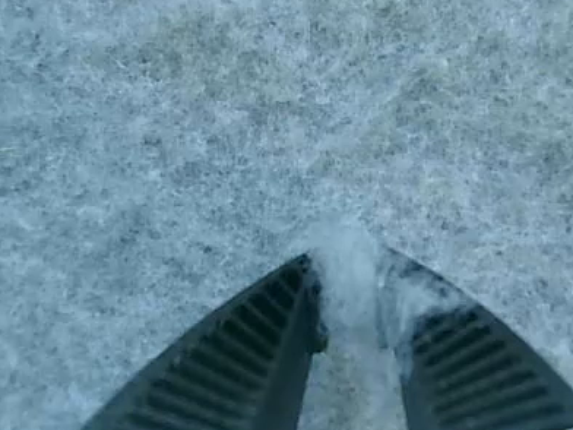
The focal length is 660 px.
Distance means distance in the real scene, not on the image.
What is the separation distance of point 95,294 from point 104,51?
0.051 meters

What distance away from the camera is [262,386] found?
0.324ft

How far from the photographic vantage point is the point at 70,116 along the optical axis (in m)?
0.143

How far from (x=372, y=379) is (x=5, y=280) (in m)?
0.078

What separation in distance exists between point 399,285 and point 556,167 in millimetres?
41

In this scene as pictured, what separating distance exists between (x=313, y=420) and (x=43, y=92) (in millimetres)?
88

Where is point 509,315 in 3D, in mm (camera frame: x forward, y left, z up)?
(127, -43, -20)

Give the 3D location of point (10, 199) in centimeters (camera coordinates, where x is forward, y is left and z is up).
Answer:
(14.5, 5.7, 0.3)

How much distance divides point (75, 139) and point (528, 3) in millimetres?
98

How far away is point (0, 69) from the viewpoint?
0.146m

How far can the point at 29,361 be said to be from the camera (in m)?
0.143

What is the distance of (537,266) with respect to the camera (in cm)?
12.6

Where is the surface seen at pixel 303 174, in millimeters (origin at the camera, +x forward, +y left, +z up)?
(134, -3, 8)

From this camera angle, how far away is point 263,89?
5.35 inches

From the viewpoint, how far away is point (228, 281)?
0.448 feet

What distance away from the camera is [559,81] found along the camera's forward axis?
12.6cm

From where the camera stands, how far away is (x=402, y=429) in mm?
129

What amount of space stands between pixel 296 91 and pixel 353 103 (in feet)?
0.040
